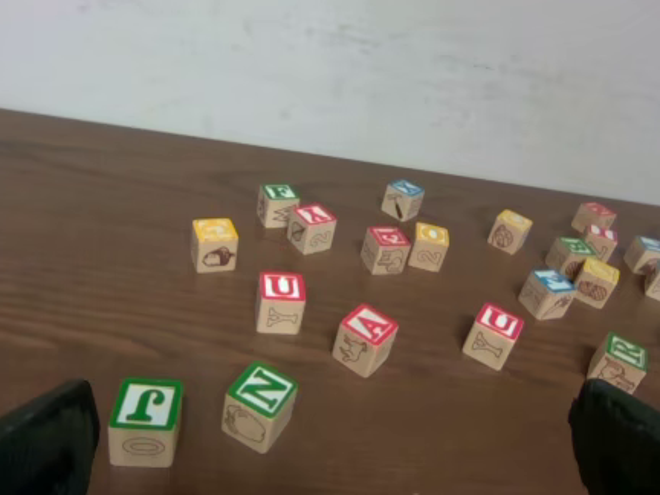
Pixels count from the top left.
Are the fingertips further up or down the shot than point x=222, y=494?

Up

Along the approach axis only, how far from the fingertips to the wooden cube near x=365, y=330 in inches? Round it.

7

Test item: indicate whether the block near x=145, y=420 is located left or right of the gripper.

left

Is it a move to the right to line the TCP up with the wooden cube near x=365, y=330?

Yes

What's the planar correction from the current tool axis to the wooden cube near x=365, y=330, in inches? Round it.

right 1, then down 5

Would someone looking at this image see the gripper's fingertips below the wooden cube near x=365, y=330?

Yes

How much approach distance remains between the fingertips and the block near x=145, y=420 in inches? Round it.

4

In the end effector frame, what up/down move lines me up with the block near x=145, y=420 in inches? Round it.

down 4

